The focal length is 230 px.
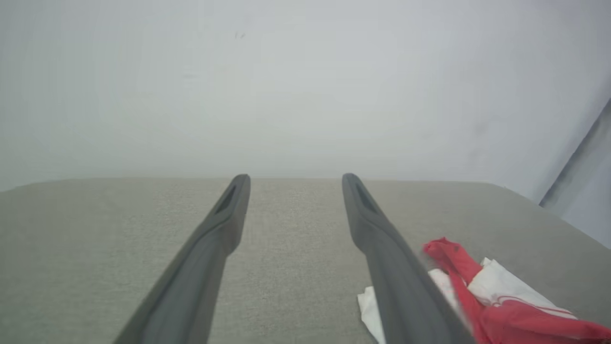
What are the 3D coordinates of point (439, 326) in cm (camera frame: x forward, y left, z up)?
(4.9, -3.0, -3.5)

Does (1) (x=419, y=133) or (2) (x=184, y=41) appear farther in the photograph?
(1) (x=419, y=133)

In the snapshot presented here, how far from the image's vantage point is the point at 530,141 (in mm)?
784

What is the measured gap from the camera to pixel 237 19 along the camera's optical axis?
0.465 meters

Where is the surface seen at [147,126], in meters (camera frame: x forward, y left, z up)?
(0.518, 0.350, 0.086)

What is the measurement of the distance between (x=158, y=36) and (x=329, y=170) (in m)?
0.501

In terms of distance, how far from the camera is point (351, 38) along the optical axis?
524 millimetres

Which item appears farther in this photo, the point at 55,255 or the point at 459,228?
the point at 459,228

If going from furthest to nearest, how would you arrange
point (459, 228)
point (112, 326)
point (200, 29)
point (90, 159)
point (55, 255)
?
point (90, 159) > point (200, 29) > point (459, 228) > point (55, 255) > point (112, 326)

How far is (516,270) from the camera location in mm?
315

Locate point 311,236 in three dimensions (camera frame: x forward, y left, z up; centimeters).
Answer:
(32.1, -1.1, -10.0)

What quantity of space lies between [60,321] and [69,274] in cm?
5.4

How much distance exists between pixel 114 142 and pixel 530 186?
139.5 centimetres

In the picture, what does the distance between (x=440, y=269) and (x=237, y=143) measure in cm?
47.9

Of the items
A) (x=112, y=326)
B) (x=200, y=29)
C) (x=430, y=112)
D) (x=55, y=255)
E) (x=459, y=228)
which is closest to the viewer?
(x=112, y=326)

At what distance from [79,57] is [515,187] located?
54.04 inches

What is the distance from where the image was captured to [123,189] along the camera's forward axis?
372mm

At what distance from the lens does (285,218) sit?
0.351 metres

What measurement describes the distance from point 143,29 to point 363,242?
0.568m

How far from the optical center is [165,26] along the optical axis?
445 mm

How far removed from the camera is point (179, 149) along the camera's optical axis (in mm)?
554

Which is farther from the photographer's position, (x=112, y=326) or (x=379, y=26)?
(x=379, y=26)

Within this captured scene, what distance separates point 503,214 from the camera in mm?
455
